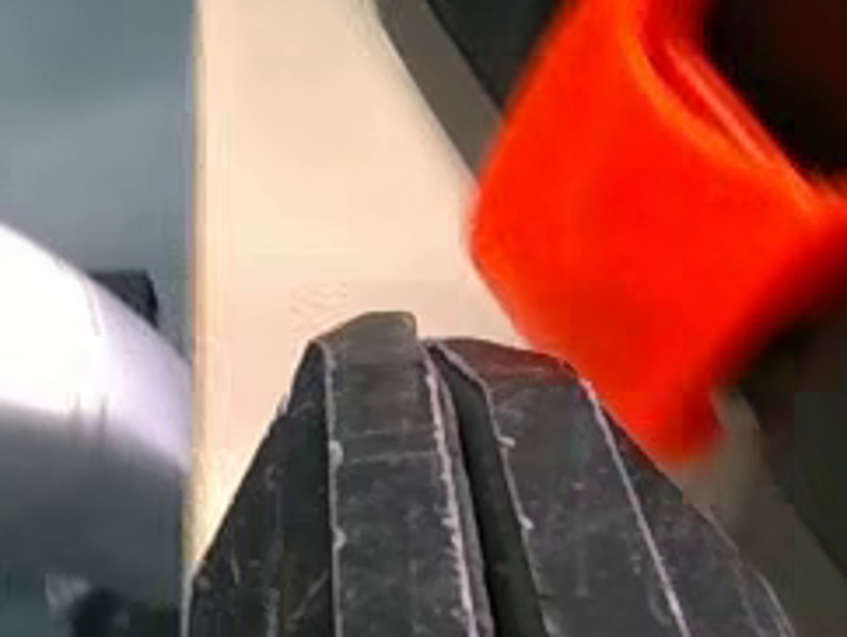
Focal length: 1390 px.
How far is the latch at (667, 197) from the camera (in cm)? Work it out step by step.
Real size ≈ 3.0 cm
Edges: (530, 68), (797, 320)
Size in pixels = √((797 - 530)² + (320 - 68)²) = 367 px
Distance from the camera = focal length × real size / size in pixels = 1390 × 3.0 / 367 = 11.4 cm
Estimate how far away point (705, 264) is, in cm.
10.7
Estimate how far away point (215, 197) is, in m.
0.15
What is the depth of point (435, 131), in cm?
15.8
